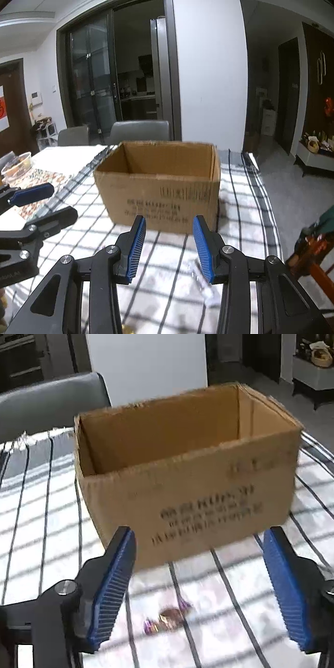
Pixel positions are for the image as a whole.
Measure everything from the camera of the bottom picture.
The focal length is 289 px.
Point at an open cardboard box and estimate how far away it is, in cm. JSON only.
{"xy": [193, 487], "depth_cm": 27.4}
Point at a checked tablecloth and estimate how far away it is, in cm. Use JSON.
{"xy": [24, 534], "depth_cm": 37.5}
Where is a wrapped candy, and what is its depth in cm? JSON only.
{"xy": [168, 618], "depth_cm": 25.8}
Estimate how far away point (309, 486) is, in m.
0.432
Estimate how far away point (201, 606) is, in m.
0.283
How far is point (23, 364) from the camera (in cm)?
270.0
